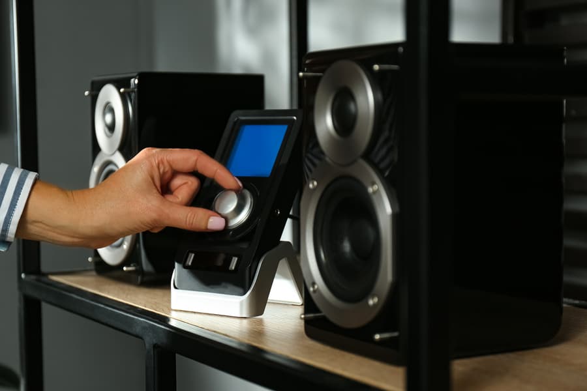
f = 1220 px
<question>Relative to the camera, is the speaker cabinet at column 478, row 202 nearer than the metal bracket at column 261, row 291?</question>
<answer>yep</answer>
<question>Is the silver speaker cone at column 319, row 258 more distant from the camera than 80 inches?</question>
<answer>nope</answer>
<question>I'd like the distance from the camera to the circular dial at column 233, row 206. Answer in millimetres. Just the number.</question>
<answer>1133</answer>
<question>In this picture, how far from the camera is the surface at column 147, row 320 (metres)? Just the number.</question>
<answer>1.115</answer>
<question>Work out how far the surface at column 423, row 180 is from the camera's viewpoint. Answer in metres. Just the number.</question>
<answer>0.845</answer>
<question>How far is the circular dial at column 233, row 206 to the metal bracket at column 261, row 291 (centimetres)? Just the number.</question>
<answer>8.5</answer>
